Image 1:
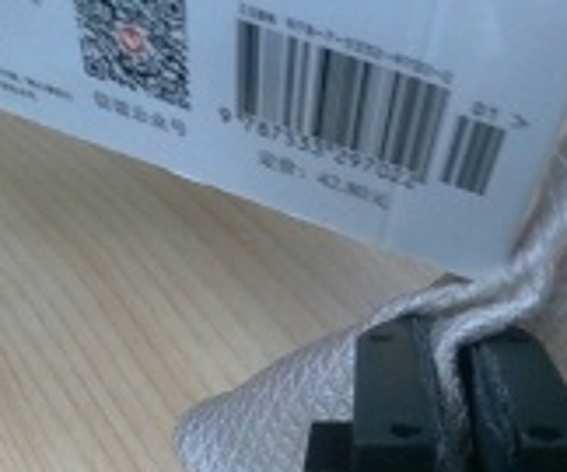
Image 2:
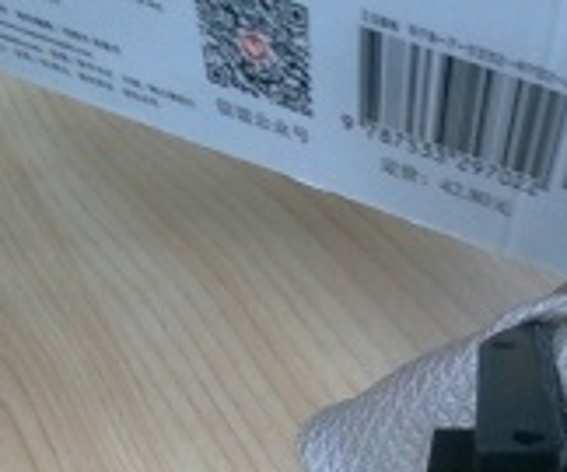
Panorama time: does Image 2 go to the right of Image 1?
No
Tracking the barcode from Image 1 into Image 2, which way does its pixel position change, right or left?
Right
